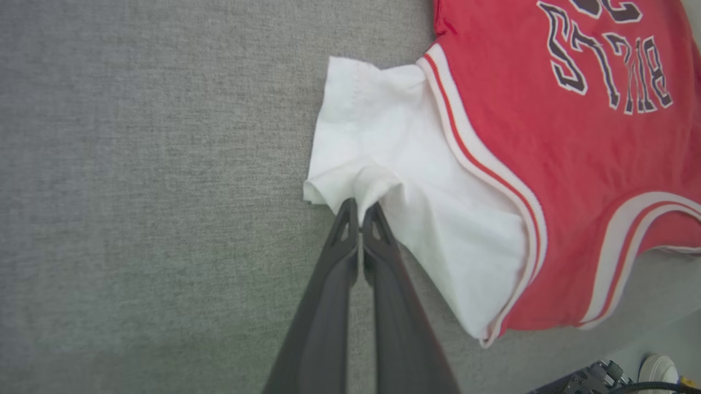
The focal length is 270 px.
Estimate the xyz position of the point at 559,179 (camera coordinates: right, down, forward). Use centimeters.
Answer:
(12.1, -0.4, 15.1)

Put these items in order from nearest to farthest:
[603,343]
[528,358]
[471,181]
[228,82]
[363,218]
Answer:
[363,218], [228,82], [471,181], [528,358], [603,343]

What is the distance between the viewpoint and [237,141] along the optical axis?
0.110 metres

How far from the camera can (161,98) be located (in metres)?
0.103

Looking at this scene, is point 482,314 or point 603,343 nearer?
point 482,314

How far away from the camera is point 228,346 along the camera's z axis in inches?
4.16

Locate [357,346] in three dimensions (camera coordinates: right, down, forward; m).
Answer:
(0.004, 0.074, 0.123)

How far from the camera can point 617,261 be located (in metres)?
0.147

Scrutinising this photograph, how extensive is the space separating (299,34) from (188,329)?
0.134 metres

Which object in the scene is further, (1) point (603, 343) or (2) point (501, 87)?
(1) point (603, 343)

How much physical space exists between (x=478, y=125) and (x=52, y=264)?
0.620 feet

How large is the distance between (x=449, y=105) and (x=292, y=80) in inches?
2.99

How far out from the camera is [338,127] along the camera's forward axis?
119mm

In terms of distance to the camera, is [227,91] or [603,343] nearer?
[227,91]

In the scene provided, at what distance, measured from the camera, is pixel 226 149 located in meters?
0.109

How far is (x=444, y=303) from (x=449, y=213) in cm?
5.3

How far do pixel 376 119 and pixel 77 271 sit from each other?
0.130m

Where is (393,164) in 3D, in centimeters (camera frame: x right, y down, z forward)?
(2.0, -1.0, 12.5)

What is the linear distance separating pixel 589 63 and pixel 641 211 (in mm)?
102

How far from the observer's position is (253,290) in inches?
4.28

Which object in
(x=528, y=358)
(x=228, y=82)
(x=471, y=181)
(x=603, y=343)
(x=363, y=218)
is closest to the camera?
(x=363, y=218)

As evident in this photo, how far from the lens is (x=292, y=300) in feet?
0.372

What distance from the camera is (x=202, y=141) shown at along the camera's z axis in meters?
0.106
